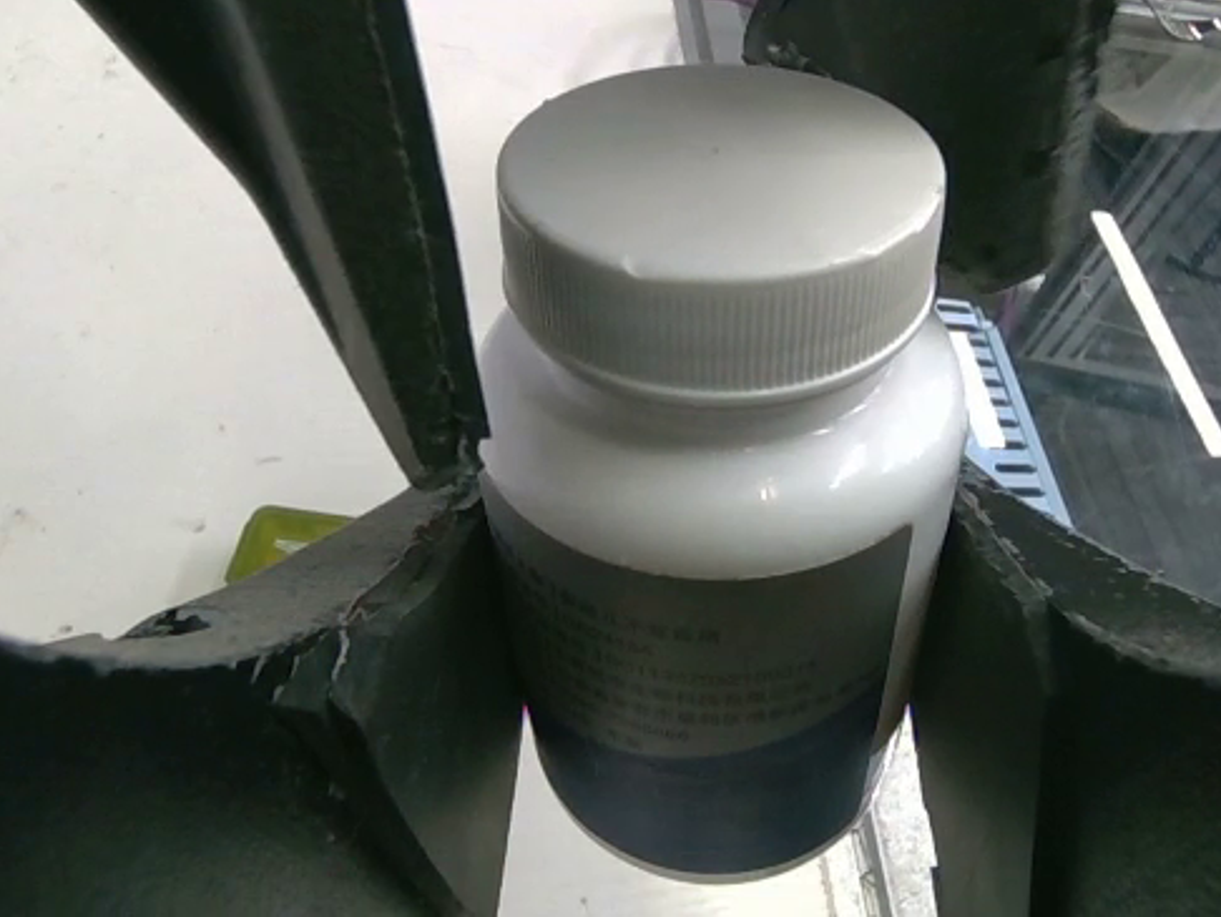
Query: How wide does the cap at (722, 232) measure?
Result: Close to 35 mm.
Query: Estimate how far from the lens the bottle at (722, 365) is.
Result: Depth: 75 mm.
Query: How far does the bottle at (722, 365) sit from the cap at (722, 232)?
Result: The distance is about 10 mm.
